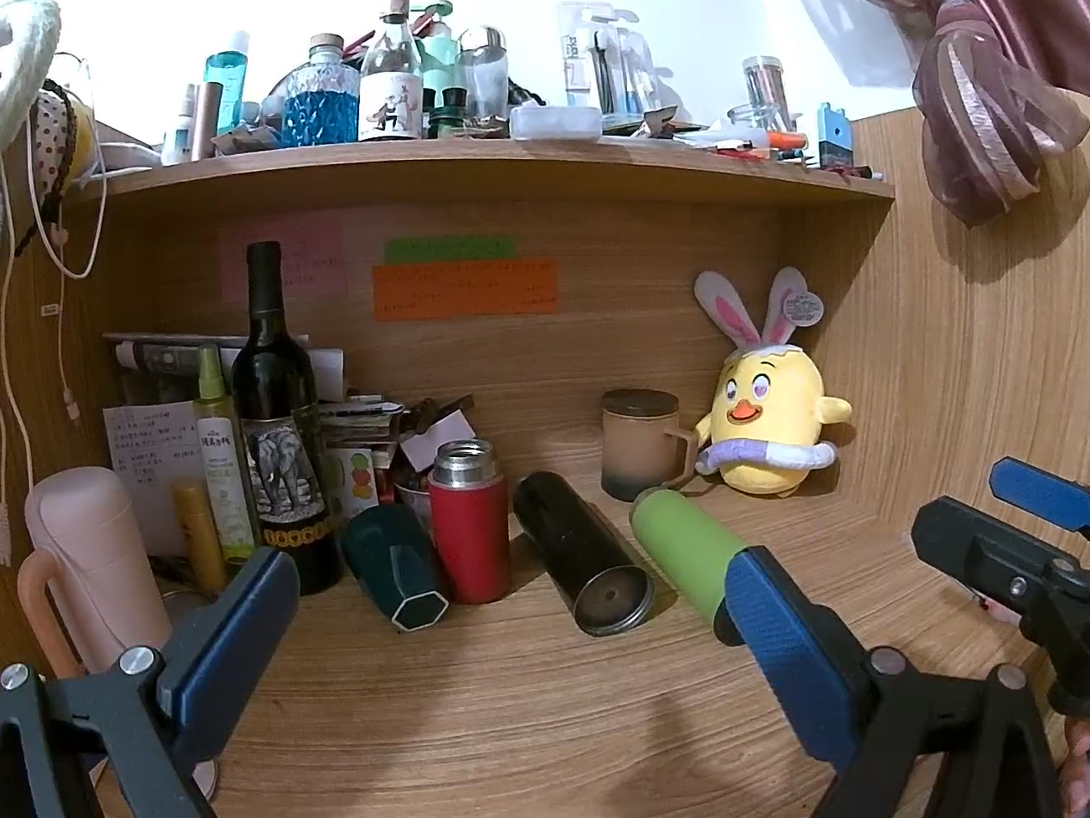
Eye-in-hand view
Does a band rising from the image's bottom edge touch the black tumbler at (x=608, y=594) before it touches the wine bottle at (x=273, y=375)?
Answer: yes
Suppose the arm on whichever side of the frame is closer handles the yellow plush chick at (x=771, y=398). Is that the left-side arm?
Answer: no
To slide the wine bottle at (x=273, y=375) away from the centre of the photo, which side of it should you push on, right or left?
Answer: right
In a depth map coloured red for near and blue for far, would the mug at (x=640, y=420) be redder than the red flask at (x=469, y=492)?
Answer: no
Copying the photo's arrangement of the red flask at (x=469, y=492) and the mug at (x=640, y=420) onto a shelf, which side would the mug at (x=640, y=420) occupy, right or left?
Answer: right
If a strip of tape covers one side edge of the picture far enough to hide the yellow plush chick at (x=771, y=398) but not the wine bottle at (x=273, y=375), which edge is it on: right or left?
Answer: right
